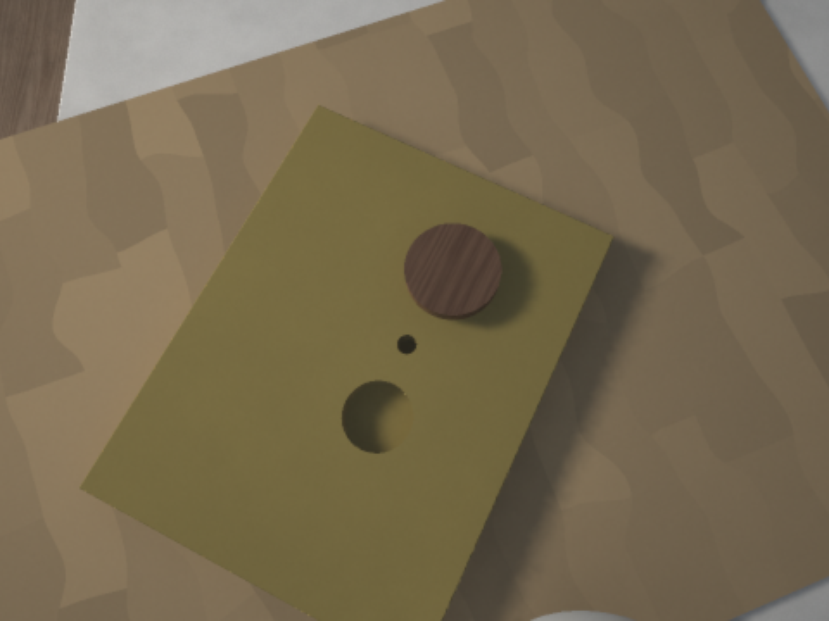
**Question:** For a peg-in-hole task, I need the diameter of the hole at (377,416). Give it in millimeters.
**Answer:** 29 millimeters

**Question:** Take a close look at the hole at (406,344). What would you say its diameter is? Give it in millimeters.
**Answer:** 8 millimeters

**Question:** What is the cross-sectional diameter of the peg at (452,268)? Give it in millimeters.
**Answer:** 41 millimeters

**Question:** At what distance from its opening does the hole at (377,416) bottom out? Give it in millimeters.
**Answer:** 9 millimeters

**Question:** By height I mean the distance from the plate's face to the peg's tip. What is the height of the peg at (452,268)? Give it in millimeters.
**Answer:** 8 millimeters

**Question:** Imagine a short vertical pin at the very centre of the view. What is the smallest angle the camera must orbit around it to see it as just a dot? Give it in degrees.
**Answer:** 15 deg

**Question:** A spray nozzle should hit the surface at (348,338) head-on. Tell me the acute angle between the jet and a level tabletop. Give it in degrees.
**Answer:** 90 deg

